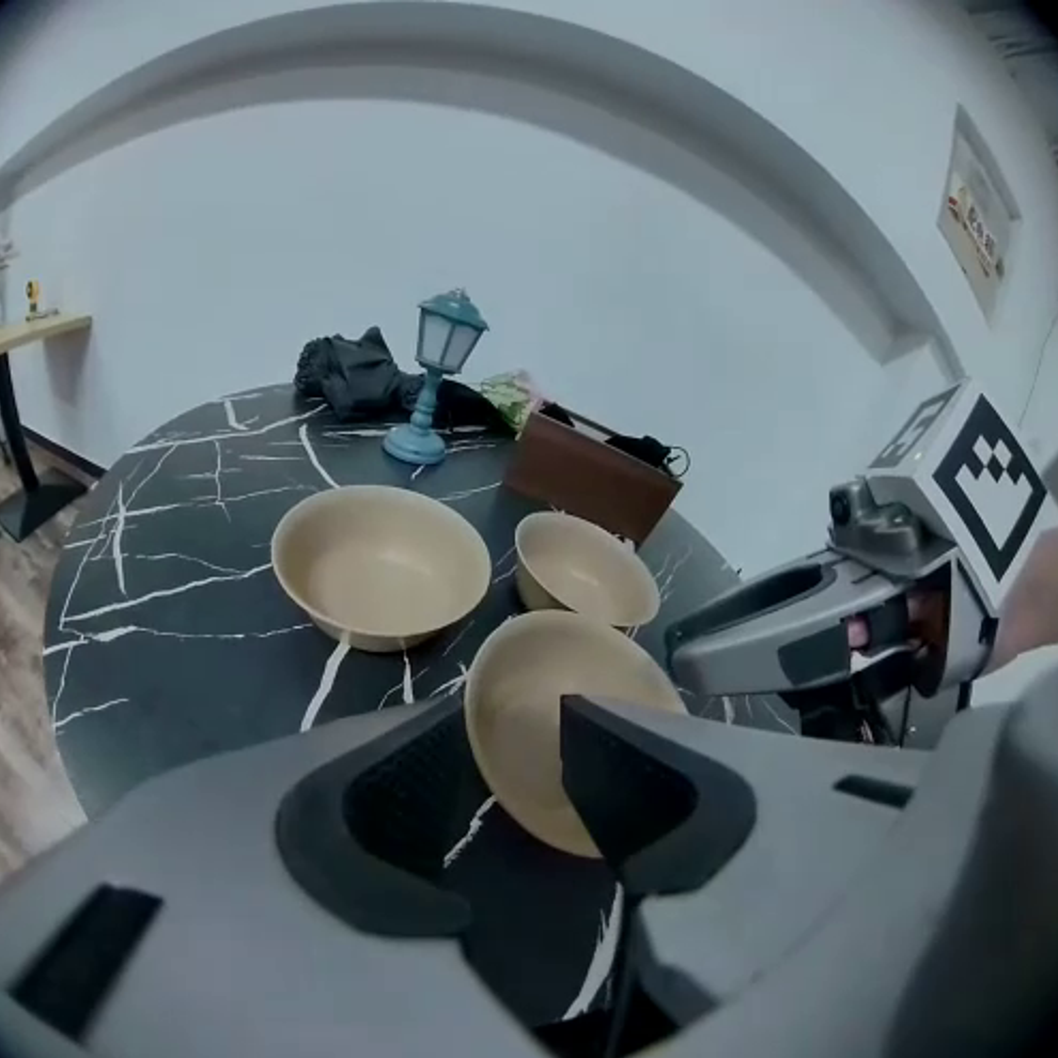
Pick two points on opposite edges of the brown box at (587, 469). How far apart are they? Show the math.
Physical span ~ 19.5 cm
Edge pixels: (520, 441), (670, 505)
Span in pixels = sqrt((670 - 520)**2 + (505 - 441)**2) = 163 px
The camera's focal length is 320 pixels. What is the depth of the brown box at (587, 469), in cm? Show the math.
Depth = focal length * physical span / span in pixels = 320 * 19.5 / 163 = 38.3 cm
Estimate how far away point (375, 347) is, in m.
0.417
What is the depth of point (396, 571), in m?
0.203
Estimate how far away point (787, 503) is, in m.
0.755
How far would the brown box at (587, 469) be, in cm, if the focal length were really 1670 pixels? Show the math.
Depth = focal length * physical span / span in pixels = 1670 * 19.5 / 163 = 199.8 cm
